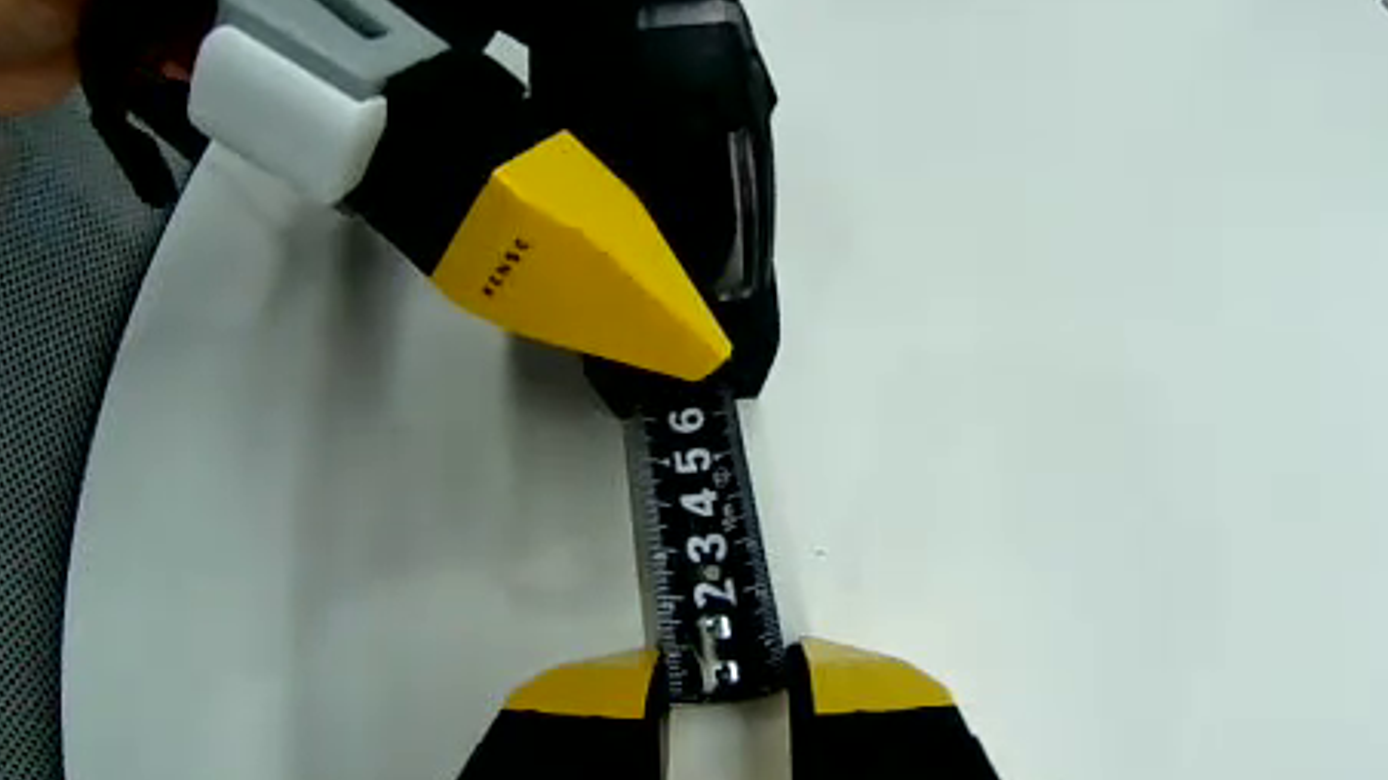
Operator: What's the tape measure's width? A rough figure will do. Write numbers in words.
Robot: Two centimetres.
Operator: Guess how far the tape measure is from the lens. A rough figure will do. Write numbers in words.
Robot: Twelve centimetres.
